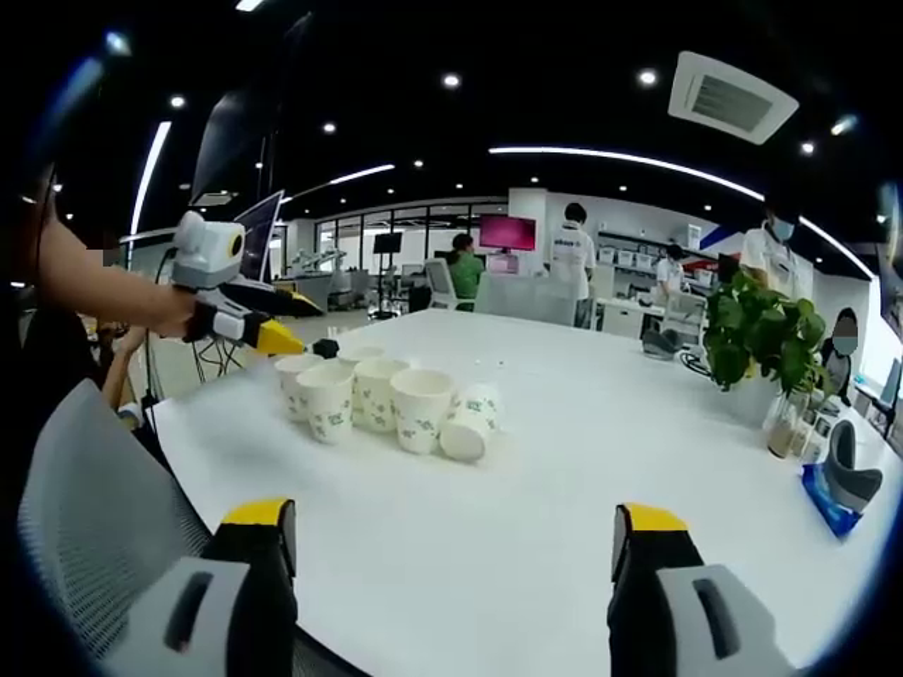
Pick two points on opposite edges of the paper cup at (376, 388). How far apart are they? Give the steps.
Actual size ≈ 9.7 cm
Endpoints: (369, 428), (383, 359)
Size in pixels = √((383 − 369)² + (428 − 359)²) = 70 px
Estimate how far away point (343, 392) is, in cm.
33.7
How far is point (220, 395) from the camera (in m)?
0.437
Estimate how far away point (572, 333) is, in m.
1.035
